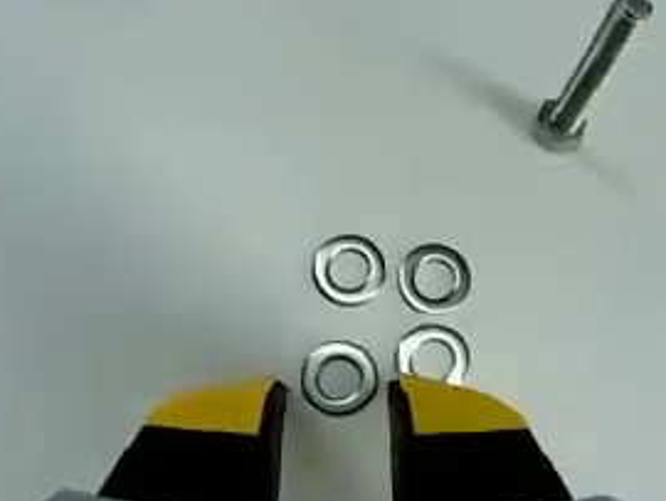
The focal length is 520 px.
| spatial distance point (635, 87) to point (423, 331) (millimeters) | 111 |
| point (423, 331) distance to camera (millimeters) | 136 |
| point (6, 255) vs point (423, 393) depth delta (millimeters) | 42 |
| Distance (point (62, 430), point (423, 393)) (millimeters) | 102 |
